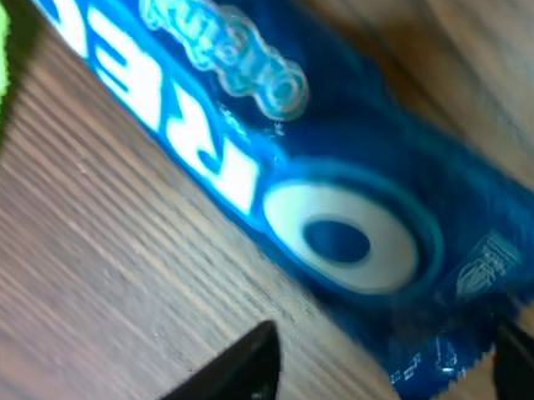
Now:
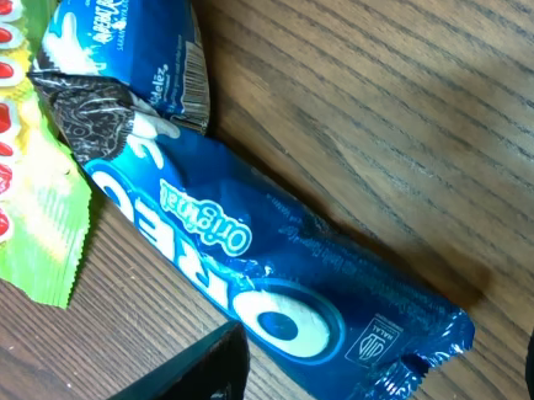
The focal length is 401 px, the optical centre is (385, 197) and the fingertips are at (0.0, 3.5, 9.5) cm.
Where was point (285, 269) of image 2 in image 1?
[362, 154]
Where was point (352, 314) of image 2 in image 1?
[455, 229]
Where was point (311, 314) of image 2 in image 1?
[397, 227]
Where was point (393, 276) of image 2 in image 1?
[509, 179]
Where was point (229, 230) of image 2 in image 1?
[270, 75]
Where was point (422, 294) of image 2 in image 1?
out of view
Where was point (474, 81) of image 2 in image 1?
out of view
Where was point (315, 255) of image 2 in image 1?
[408, 137]
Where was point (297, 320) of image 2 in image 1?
[372, 235]
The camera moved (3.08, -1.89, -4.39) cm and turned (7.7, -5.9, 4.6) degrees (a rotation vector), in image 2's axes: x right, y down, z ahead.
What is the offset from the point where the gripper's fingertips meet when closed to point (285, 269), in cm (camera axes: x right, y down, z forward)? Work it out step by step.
Same point in image 1: (362, 154)
Lens distortion: small
Without the rotation = (362, 154) rotated by (-7.7, 5.9, -4.6) degrees = (402, 208)
Shift in x = 402 - 285 = 117 px
Pixels from centre = 402 - 385 = 17 px
Depth = (focal length * move right - pixels from centre * move ahead) / shift = (401 * 3.08 - 17 * (-4.39)) / 117 = (1235.08 - (-74.63)) / 117 = 1309.71 / 117 = 11.2 cm
Right of the camera = (x - centre x) * depth / focal length = (285 - 385) * 11.2 / 401 = -2.8 cm
Down from the camera = (y - centre y) * depth / focal length = (269 - 197) * 11.2 / 401 = 2.0 cm
From the fingertips = (right, down, depth) - fingertips = (-2.8, 2.0, 11.2) - (0.0, 3.5, 9.5) = (-2.8, -1.5, 1.7) cm
Between the fingers? no
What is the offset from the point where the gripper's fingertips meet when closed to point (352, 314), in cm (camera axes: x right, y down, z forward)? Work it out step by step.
Same point in image 1: (455, 229)
Lens distortion: small
Without the rotation = (455, 229) rotated by (-7.7, 5.9, -4.6) degrees = (505, 278)
Shift in x = 505 - 352 = 153 px
Pixels from centre = 505 - 385 = 120 px
Depth = (focal length * move right - pixels from centre * move ahead) / shift = (401 * 3.08 - 120 * (-4.39)) / 153 = (1235.08 - (-526.8)) / 153 = 1761.88 / 153 = 11.5 cm
Right of the camera = (x - centre x) * depth / focal length = (352 - 385) * 11.5 / 401 = -0.9 cm
Down from the camera = (y - centre y) * depth / focal length = (314 - 197) * 11.5 / 401 = 3.4 cm
From the fingertips = (right, down, depth) - fingertips = (-0.9, 3.4, 11.5) - (0.0, 3.5, 9.5) = (-0.9, -0.1, 2.0) cm
Between the fingers? no
